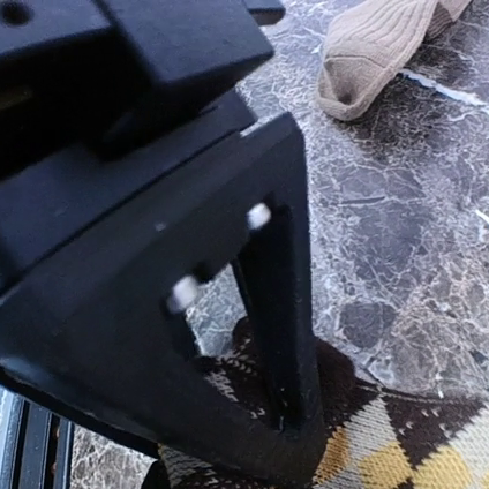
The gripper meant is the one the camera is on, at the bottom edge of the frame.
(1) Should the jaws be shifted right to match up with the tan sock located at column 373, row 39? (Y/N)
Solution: Y.
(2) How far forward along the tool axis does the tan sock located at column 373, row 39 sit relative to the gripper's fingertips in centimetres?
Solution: 10.3 centimeters ahead.
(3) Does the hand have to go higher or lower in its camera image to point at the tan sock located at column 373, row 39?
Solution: Looks like up.
